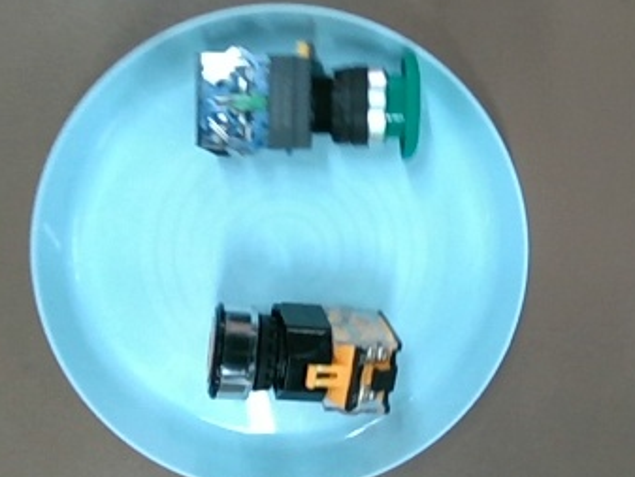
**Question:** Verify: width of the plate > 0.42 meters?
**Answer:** no

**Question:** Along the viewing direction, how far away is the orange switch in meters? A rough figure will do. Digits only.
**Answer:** 0.25

